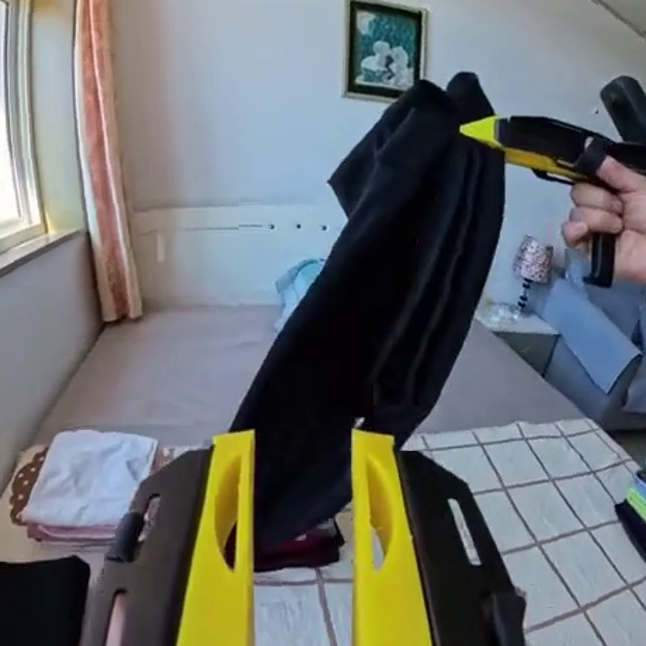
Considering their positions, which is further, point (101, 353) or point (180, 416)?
point (101, 353)

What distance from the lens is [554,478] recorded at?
37.19 inches

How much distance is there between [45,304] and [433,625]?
1.545 metres

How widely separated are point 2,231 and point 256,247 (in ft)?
4.105

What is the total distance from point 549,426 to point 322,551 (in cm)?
96.1

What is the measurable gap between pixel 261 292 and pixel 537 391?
147.0cm

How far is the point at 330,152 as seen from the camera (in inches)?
83.84

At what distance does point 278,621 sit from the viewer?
0.533m

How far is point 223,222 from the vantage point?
2092 millimetres

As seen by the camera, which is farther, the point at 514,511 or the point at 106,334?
the point at 106,334

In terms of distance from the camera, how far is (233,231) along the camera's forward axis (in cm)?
211.2

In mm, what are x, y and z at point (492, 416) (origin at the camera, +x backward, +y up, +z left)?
(-1231, -282, -569)

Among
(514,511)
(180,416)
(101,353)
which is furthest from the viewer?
(101,353)

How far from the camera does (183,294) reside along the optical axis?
2142 millimetres

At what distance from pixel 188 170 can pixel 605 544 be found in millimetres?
2298

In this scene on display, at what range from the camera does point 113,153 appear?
154.9 centimetres

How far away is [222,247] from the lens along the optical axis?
6.945 feet

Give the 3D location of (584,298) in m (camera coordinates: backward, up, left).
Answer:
(-2.188, 0.247, -1.598)

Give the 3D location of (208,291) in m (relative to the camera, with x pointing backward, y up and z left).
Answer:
(-2.158, 0.191, 0.624)

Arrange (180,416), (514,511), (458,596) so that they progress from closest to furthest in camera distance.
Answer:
1. (458,596)
2. (514,511)
3. (180,416)

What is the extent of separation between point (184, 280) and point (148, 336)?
1.672 ft

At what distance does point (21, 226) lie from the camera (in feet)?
4.757

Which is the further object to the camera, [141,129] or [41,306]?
[141,129]
